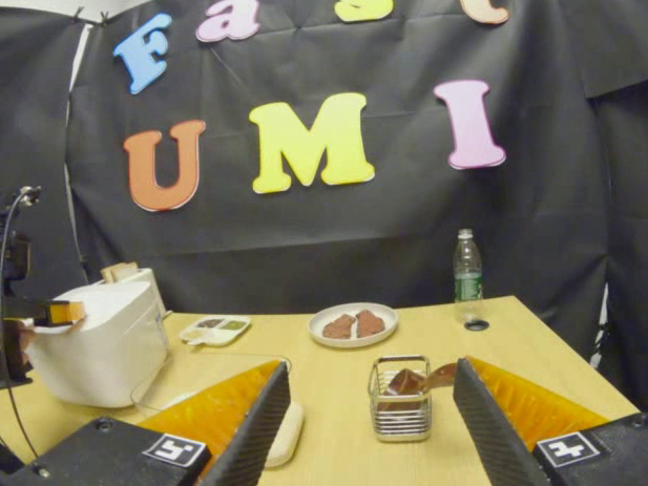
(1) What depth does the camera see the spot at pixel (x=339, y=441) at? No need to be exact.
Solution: 37 cm
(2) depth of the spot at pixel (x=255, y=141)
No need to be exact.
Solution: 96 cm
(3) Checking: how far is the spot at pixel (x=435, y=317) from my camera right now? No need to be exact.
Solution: 76 cm
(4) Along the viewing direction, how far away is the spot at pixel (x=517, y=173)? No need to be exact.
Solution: 83 cm
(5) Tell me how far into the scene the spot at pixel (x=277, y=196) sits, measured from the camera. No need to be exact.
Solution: 96 cm
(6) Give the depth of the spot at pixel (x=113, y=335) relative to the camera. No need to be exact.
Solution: 44 cm
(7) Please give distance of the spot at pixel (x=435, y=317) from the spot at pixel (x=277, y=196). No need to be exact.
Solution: 57 cm
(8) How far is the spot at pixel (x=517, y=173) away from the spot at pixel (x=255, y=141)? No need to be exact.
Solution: 77 cm
